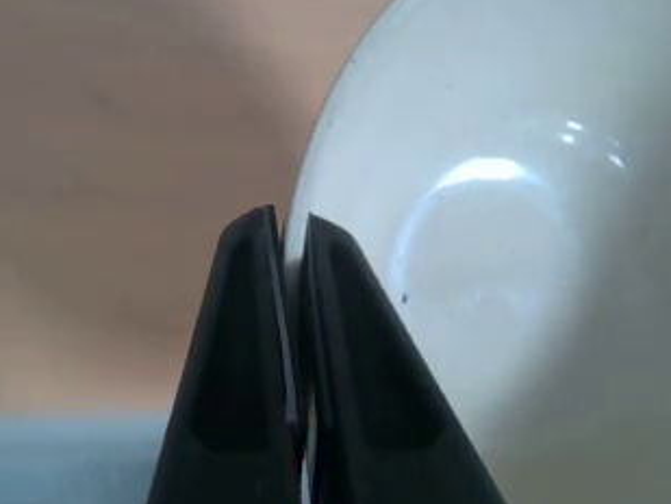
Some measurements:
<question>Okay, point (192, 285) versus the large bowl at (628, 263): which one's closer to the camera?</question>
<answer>The large bowl at (628, 263)</answer>
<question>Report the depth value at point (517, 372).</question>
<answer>About 18.5 cm</answer>
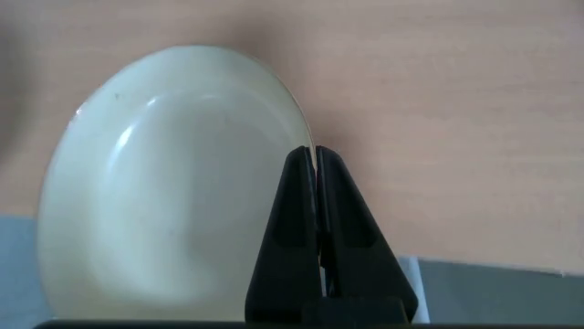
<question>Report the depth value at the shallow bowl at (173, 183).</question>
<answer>About 16.2 cm</answer>
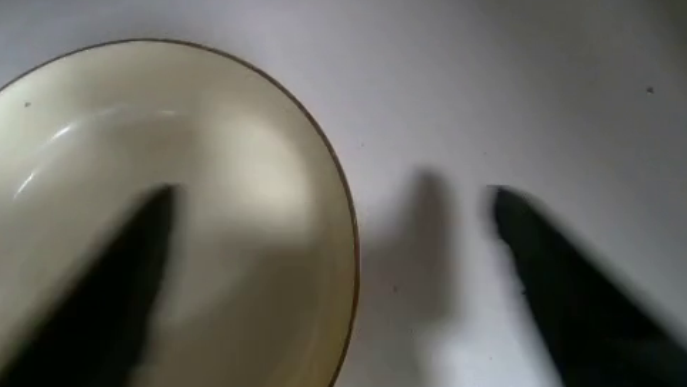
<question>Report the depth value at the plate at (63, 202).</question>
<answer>About 15.4 cm</answer>
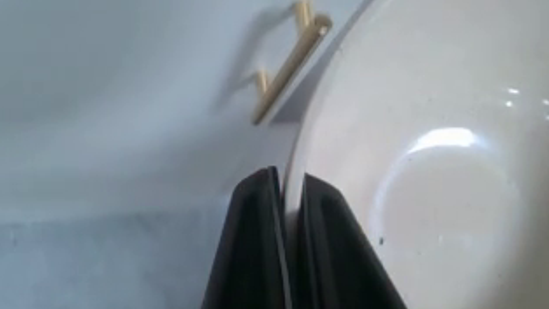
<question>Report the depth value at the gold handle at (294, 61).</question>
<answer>About 34.2 cm</answer>
